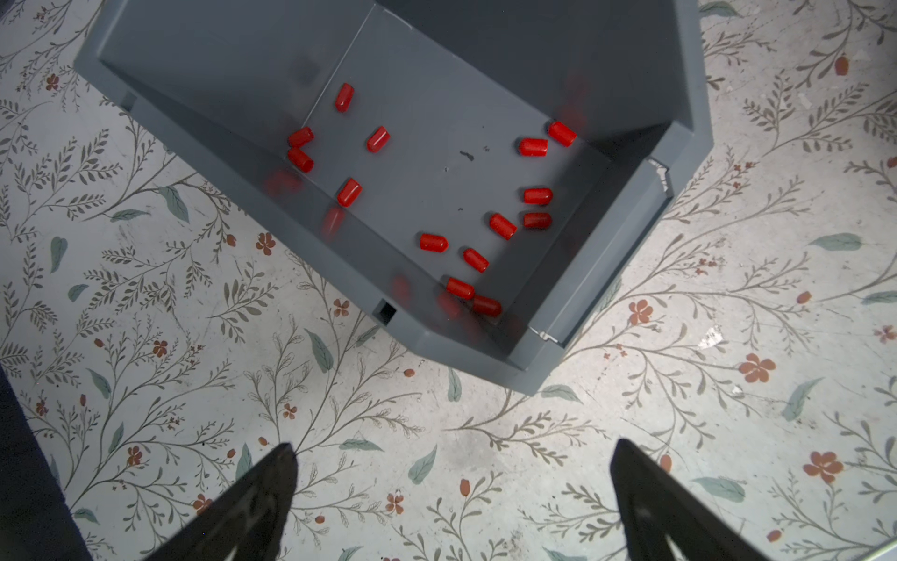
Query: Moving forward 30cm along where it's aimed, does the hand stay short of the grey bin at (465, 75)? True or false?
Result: false
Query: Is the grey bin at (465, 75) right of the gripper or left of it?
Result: right
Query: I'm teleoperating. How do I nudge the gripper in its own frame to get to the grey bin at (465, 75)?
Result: right 1.2cm, up 10.9cm, forward 19.7cm
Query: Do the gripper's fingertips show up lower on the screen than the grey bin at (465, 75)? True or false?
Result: true
